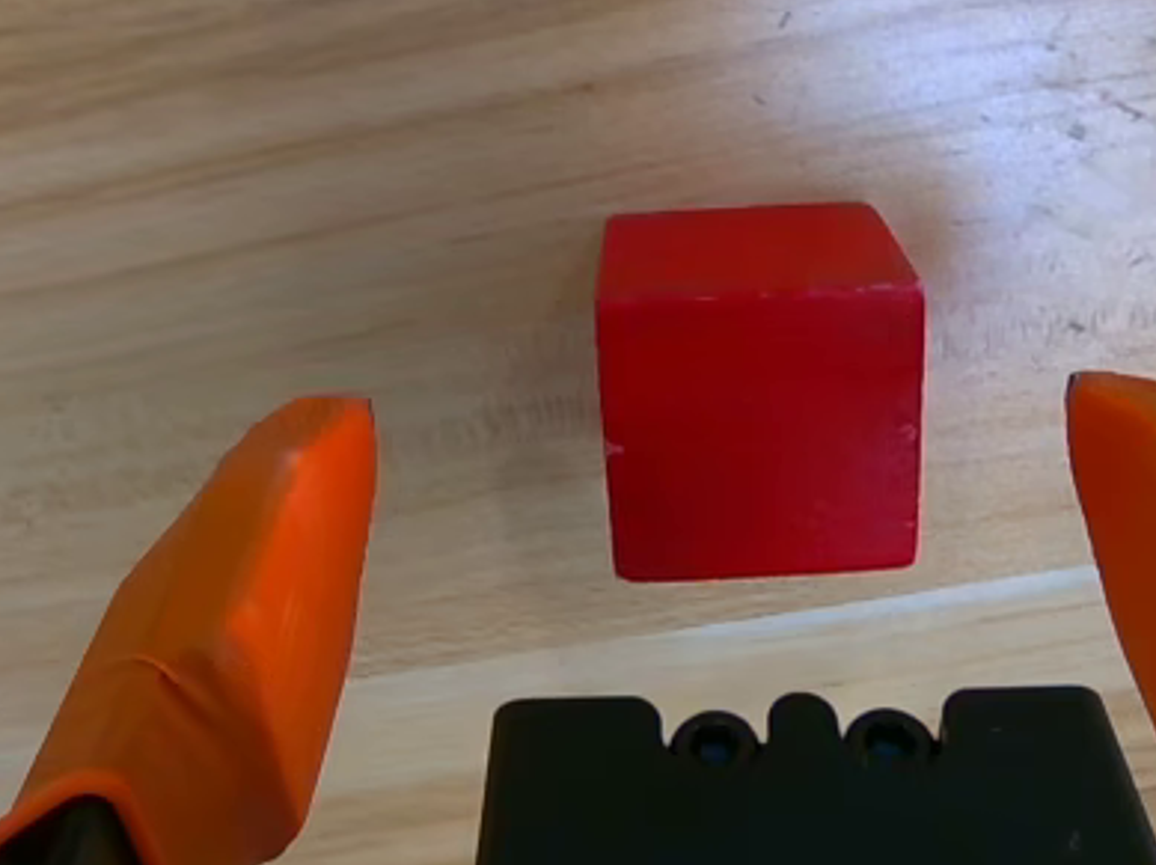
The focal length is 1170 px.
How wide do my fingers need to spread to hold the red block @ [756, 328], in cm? Just about 3.9cm.
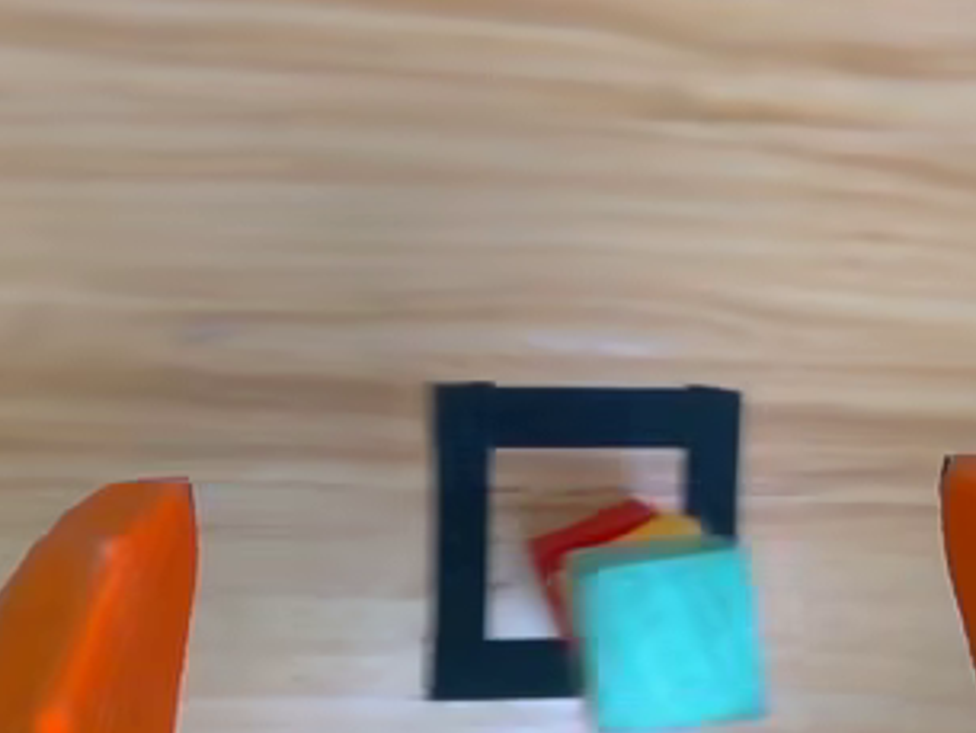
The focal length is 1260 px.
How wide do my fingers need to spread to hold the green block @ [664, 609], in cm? Just about 4.6cm.
